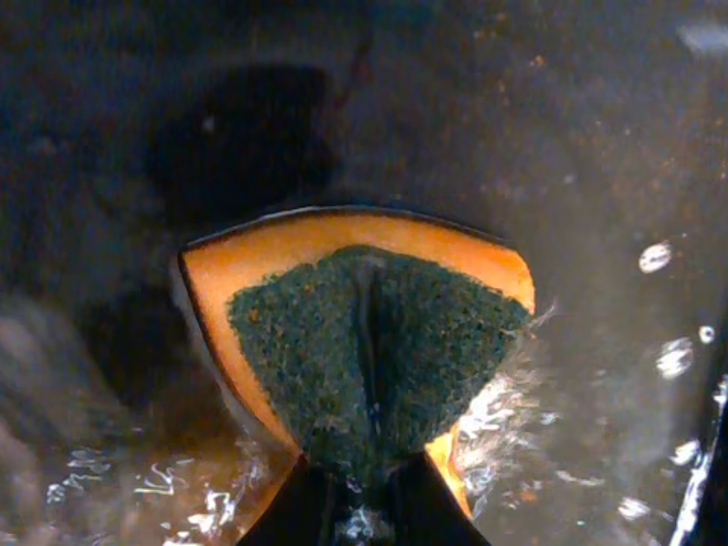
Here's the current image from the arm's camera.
Query: Is the sponge near (367, 349) out past 20 cm from the camera?
Result: No.
Query: distance camera point (284, 228)
Result: Roughly 8.2 cm.
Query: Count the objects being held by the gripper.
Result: Just one
Query: Compare the depth of point (363, 65) and point (598, 423); which is closer to the camera?
Result: Point (363, 65).
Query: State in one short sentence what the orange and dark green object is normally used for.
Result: It is used for scrubbing and cleaning dishes or surfaces.
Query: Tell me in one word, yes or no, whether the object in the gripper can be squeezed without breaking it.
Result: Yes
Query: Measure how far the sponge near (367, 349) and point (284, 228) are from each other.
Result: Roughly 2.4 cm.
